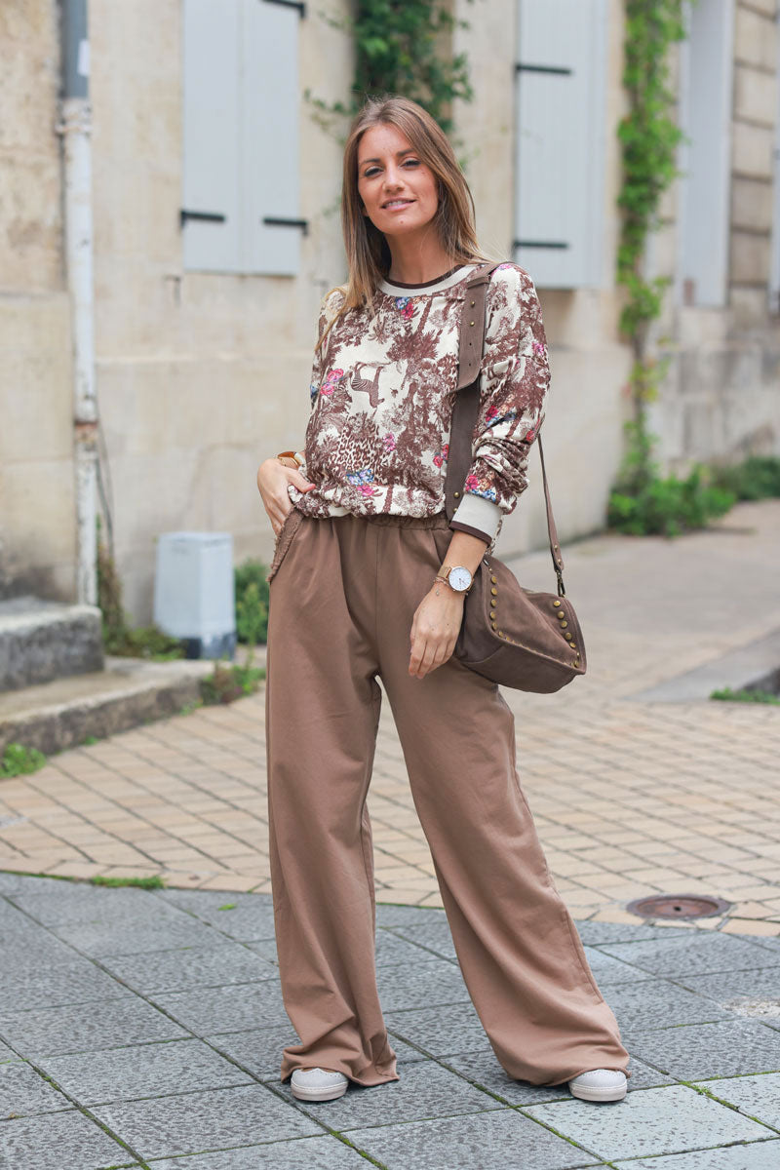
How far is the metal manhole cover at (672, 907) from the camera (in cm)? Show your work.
Edges: (626, 907), (730, 907)
Physical size: about 26.9 cm
Apparent size = 730 - 626 = 104 px
Focal length: about 1620 px
Distance = focal length * physical size / apparent size = 1620 * 26.9 / 104 = 419.0 cm
